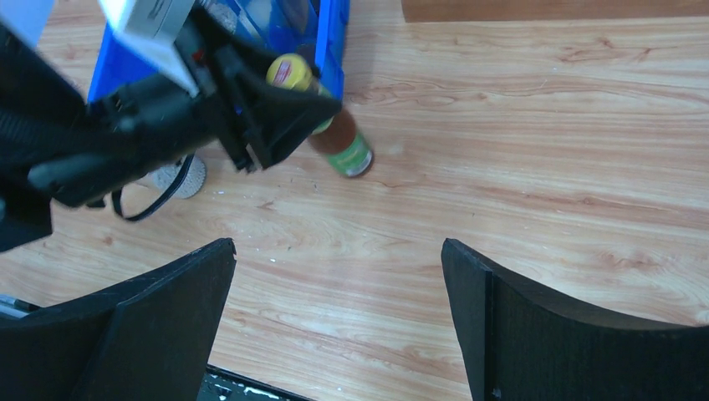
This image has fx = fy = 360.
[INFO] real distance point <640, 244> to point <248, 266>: 42 centimetres
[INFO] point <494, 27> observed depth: 43 centimetres
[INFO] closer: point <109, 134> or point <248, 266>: Point <109, 134>
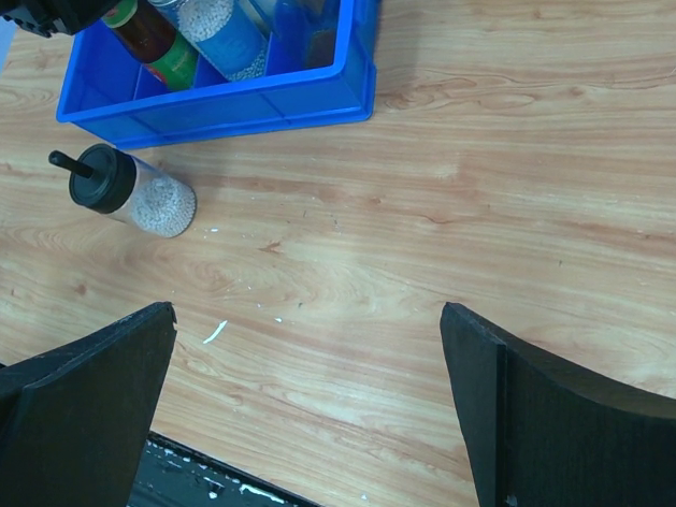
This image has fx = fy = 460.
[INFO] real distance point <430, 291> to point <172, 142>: 35 centimetres
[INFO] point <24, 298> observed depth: 58 centimetres
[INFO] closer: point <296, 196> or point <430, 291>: Point <430, 291>
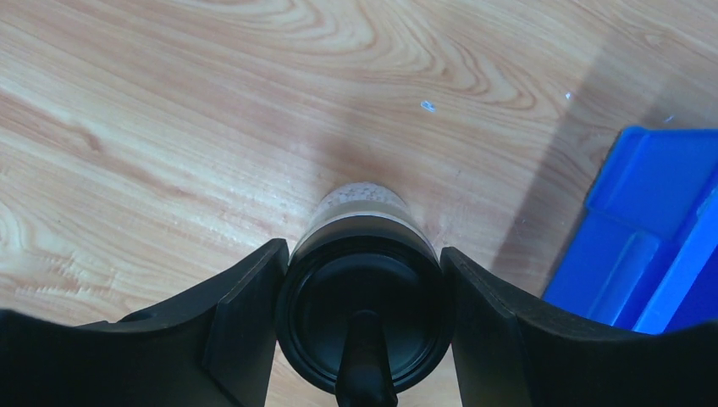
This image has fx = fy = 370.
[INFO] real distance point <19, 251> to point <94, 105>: 11 centimetres
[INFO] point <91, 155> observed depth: 22 centimetres
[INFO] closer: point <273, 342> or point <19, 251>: Point <273, 342>
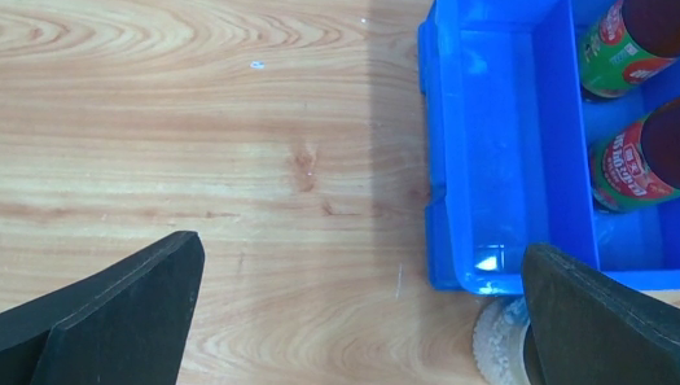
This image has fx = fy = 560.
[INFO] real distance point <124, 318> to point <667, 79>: 39 centimetres
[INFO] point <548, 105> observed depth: 38 centimetres
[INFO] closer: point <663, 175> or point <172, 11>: Point <663, 175>
